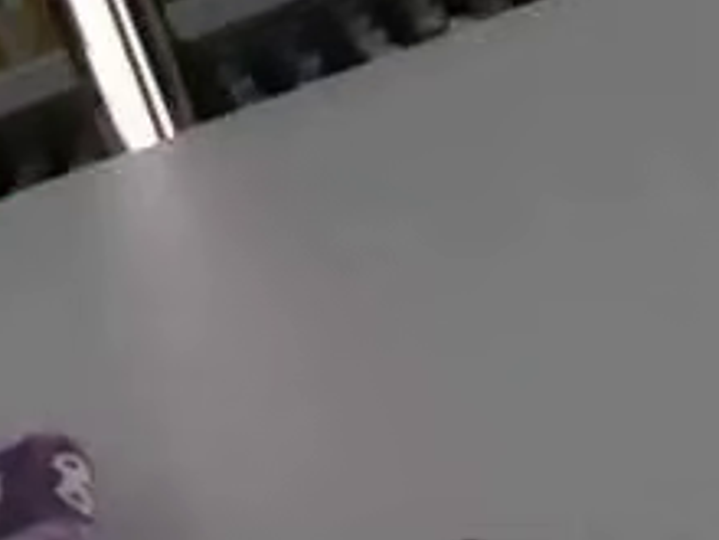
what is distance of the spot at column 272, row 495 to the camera The camera is 0.316 metres from the spot at column 272, row 495.
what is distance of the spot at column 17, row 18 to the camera The camera is 1.046 metres from the spot at column 17, row 18.
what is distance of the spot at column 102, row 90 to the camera The camera is 0.974 metres from the spot at column 102, row 90.
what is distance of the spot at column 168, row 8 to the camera The camera is 1.044 metres from the spot at column 168, row 8.
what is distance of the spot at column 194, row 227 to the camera The camera is 0.481 metres from the spot at column 194, row 227.
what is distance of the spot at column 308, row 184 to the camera The camera is 0.485 metres from the spot at column 308, row 184.
